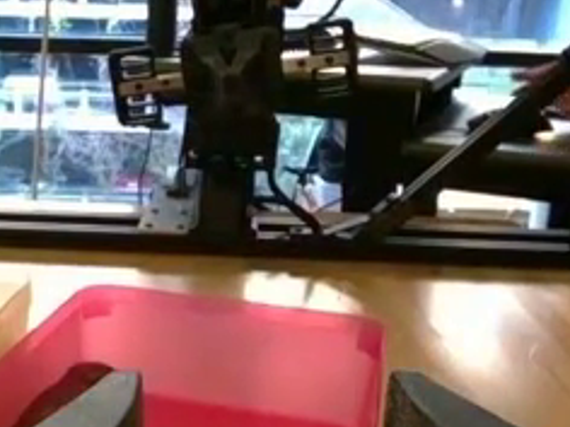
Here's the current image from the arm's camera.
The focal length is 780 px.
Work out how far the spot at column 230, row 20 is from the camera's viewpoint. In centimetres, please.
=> Depth: 59.5 centimetres.
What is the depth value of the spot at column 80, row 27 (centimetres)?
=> It's 335.8 centimetres away.
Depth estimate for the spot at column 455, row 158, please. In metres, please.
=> 0.757 metres from the camera.
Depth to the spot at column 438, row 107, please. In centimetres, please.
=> About 117.4 centimetres.
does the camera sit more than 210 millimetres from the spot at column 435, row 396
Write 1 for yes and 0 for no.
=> 0
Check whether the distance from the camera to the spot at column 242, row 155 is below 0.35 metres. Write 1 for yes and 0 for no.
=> 0
